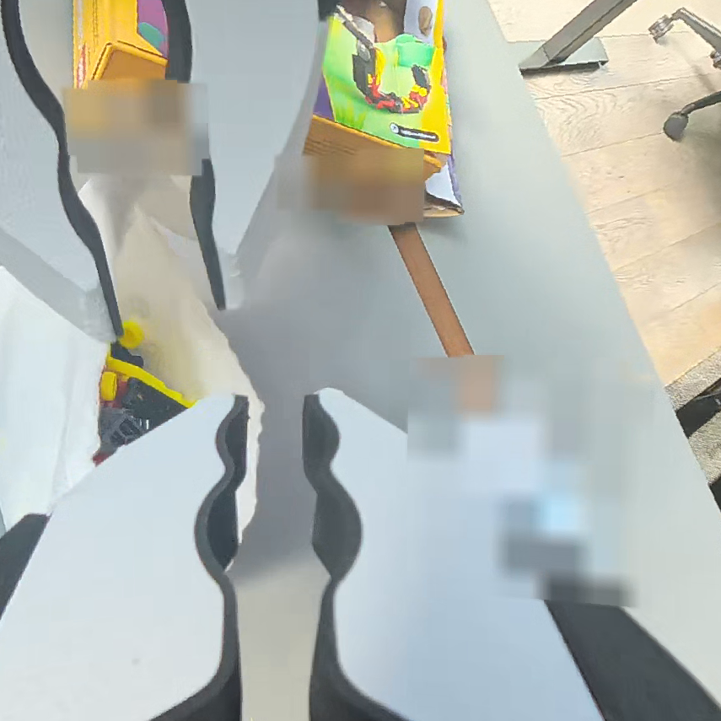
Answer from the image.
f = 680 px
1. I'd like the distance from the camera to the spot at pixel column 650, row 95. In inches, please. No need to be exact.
94 in
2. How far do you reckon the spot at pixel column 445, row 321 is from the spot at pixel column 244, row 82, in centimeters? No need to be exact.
26 cm
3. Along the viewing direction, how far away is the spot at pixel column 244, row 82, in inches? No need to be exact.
5 in
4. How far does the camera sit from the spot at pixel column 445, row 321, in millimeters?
368 mm
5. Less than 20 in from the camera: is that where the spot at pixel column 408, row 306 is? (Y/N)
Y
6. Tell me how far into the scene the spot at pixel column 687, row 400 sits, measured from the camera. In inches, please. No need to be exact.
75 in
